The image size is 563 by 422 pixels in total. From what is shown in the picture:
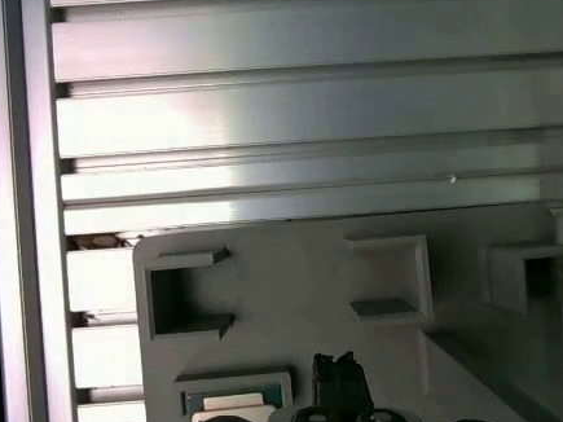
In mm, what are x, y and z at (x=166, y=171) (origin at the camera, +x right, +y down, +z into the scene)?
(-60, -21, 271)

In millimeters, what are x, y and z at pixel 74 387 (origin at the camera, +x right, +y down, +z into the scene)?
(-108, 92, 272)

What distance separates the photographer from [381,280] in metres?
0.259

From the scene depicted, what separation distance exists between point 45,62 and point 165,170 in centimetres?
8.4

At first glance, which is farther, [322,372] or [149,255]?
[149,255]

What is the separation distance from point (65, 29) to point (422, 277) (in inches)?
8.68

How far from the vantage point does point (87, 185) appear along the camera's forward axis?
272mm

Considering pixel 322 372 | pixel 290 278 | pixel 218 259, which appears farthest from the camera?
pixel 290 278

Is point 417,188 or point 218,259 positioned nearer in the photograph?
point 218,259

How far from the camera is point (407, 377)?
0.851ft

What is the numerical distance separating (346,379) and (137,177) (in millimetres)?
168

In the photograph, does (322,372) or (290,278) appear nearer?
(322,372)

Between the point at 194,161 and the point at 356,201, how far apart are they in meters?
0.087

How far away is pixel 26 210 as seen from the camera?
273 millimetres

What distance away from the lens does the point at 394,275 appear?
0.259 metres

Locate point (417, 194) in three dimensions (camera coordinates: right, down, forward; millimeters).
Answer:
(71, -8, 266)

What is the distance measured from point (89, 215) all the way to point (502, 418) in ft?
0.702

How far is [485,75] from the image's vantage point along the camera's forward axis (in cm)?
26.4

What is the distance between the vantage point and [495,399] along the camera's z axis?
6.59 inches

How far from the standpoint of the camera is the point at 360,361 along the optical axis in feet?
0.855

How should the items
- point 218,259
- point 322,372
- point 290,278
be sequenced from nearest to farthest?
point 322,372, point 218,259, point 290,278

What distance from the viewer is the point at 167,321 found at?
241 millimetres

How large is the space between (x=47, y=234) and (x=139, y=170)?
5.8 centimetres
